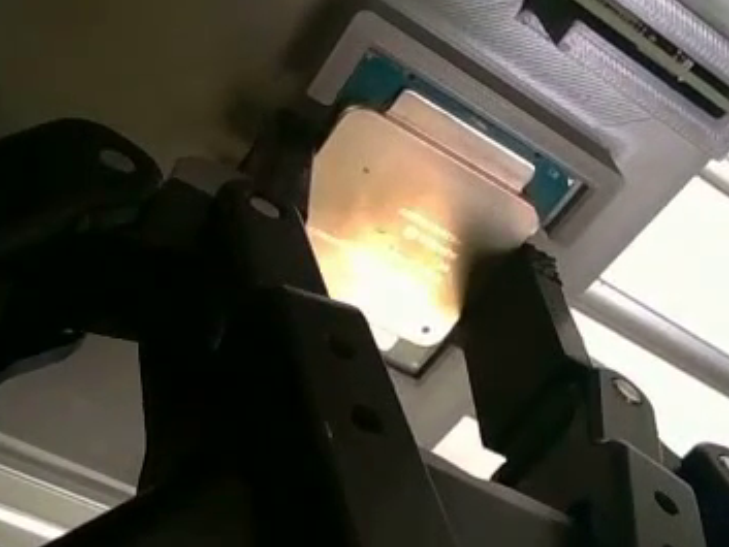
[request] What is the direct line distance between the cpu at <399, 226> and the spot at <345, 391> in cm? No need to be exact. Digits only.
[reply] 7
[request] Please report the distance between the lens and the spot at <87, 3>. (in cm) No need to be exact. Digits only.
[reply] 14
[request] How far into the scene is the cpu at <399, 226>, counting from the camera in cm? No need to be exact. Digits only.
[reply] 15
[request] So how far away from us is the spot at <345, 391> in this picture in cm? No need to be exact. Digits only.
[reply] 8
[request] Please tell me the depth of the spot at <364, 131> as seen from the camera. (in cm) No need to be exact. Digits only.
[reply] 14
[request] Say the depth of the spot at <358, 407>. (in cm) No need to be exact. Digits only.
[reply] 8
